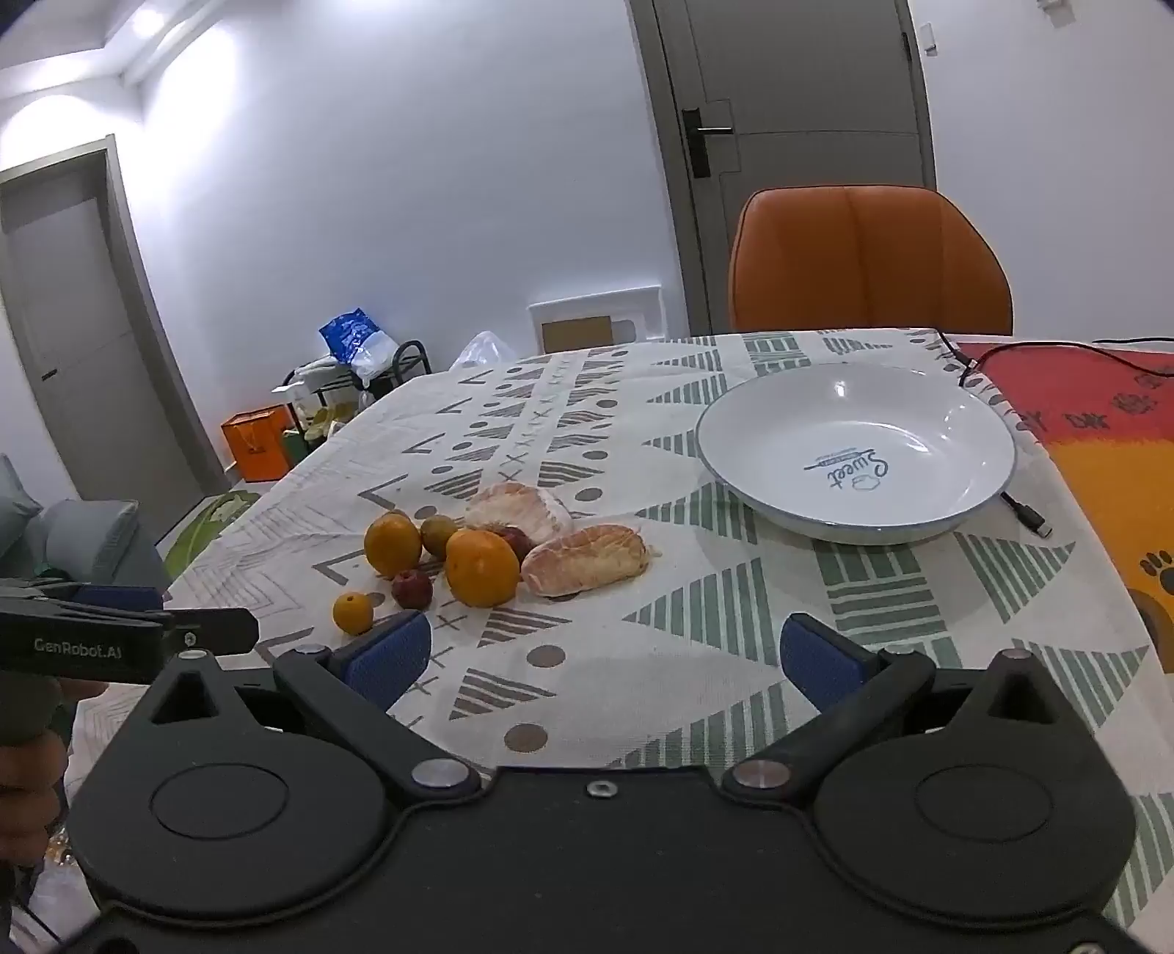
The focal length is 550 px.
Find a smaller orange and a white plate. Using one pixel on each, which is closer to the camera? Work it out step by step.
Smaller orange: pixel (483, 568), depth ≈ 28.4 cm
White plate: pixel (841, 452), depth ≈ 34.9 cm
Compare the depths: 28.4 < 34.9
Closer to the camera: smaller orange
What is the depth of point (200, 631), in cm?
17.2
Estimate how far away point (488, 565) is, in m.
0.285
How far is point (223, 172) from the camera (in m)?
1.658
